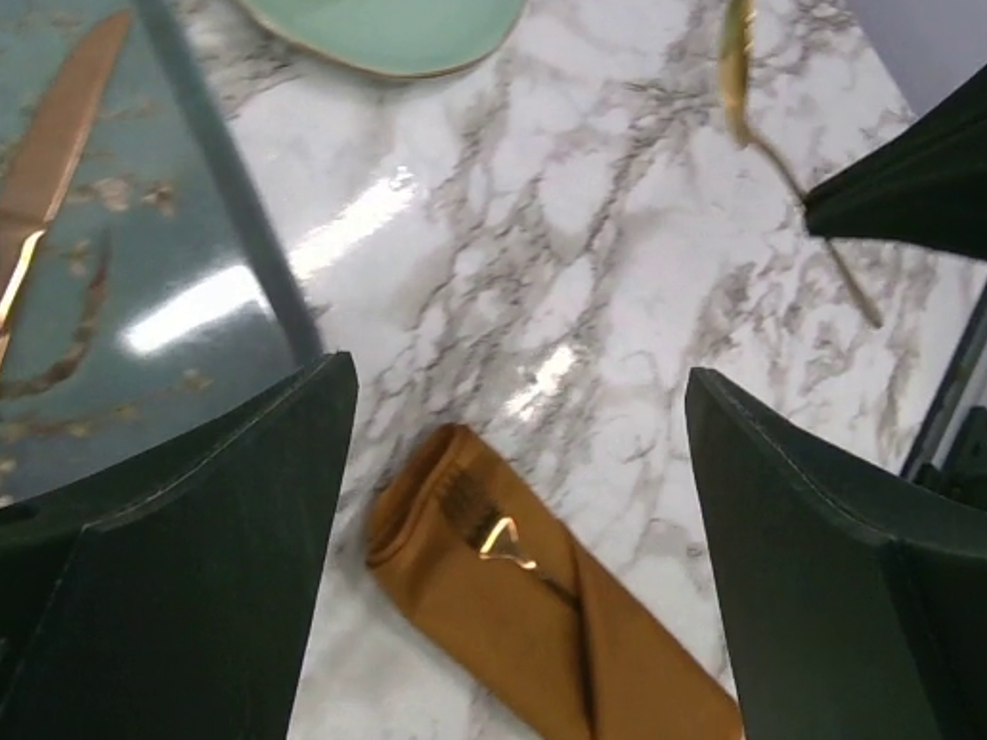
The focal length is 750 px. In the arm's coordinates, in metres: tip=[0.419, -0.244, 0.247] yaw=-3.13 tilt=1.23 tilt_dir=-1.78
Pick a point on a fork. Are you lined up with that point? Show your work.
Fork: at (488, 530)
Spot straight below the gripper: (266, 458)
Gap right in the picture ≈ 0.108 m
Gap up in the picture ≈ -0.030 m
Picture right, in the arm's axes = (cos(yaw), sin(yaw)) = (cos(-3.13), sin(-3.13)) = (-1.000, -0.012)
Picture up, in the arm's axes = (-sin(yaw), cos(yaw)) = (0.012, -1.000)
Move = gap right × picture right + gap up × picture up = 0.108 × (-1.000, -0.012) + (-0.030) × (0.012, -1.000) = (-0.108, 0.029) m
New position = tip + move = (0.419, -0.244) + (-0.108, 0.029) = (0.311, -0.215) m
Distance to move = √((-0.108)² + 0.029²) = 0.112 m
Lined up (within 0.02 m)? 0.112 ≥ 0.02, so no
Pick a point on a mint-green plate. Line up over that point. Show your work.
Mint-green plate: at (419, 14)
Spot straight below the gripper: (266, 458)
Gap right in the picture ≈ 0.053 m
Gap up in the picture ≈ 0.242 m
Picture right, in the arm's axes = (cos(yaw), sin(yaw)) = (cos(-3.13), sin(-3.13)) = (-1.000, -0.012)
Picture up, in the arm's axes = (-sin(yaw), cos(yaw)) = (0.012, -1.000)
Move = gap right × picture right + gap up × picture up = 0.053 × (-1.000, -0.012) + 0.242 × (0.012, -1.000) = (-0.050, -0.243) m
New position = tip + move = (0.419, -0.244) + (-0.050, -0.243) = (0.369, -0.487) m
Distance to move = √((-0.050)² + (-0.243)²) = 0.248 m
Already lined up (within 0.02 m)? 0.248 ≥ 0.02, so no
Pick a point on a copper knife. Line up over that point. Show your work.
Copper knife: at (41, 167)
Spot straight below the gripper: (266, 458)
Gap right in the picture ≈ -0.104 m
Gap up in the picture ≈ 0.111 m
Picture right, in the arm's axes = (cos(yaw), sin(yaw)) = (cos(-3.13), sin(-3.13)) = (-1.000, -0.012)
Picture up, in the arm's axes = (-sin(yaw), cos(yaw)) = (0.012, -1.000)
Move = gap right × picture right + gap up × picture up = -0.104 × (-1.000, -0.012) + 0.111 × (0.012, -1.000) = (0.105, -0.110) m
New position = tip + move = (0.419, -0.244) + (0.105, -0.110) = (0.524, -0.354) m
Distance to move = √(0.105² + (-0.110)²) = 0.152 m
Already lined up (within 0.02 m)? 0.152 ≥ 0.02, so no
